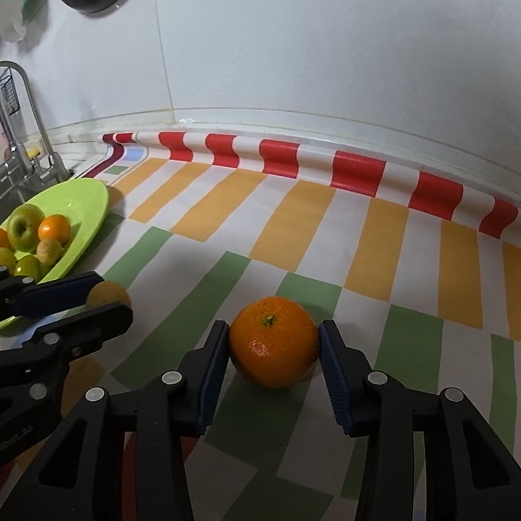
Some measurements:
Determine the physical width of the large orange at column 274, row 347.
About 0.037 meters
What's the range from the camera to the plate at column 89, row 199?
About 0.233 meters
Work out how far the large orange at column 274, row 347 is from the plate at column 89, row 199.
About 0.256 meters
